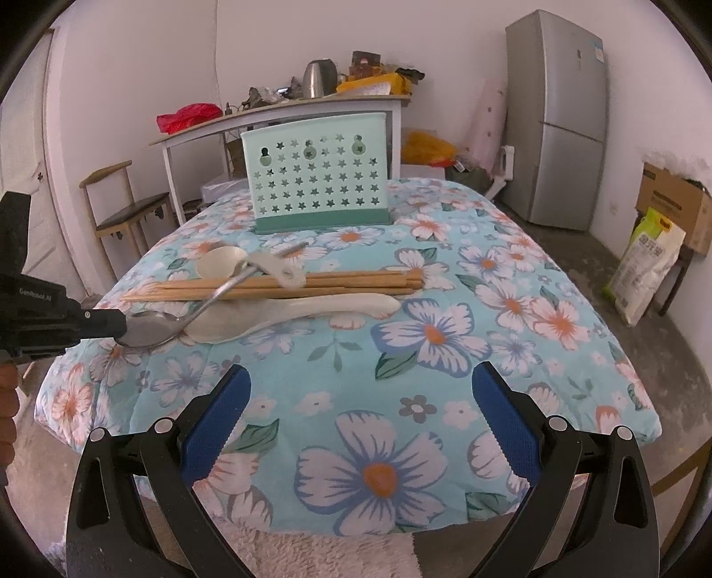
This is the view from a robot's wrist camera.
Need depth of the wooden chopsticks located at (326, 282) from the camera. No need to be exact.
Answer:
About 22 centimetres from the camera.
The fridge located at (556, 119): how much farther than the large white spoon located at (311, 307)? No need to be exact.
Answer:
95 centimetres, approximately.
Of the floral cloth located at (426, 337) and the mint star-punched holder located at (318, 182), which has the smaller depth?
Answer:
The floral cloth is in front.
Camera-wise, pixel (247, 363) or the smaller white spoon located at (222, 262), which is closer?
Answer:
pixel (247, 363)
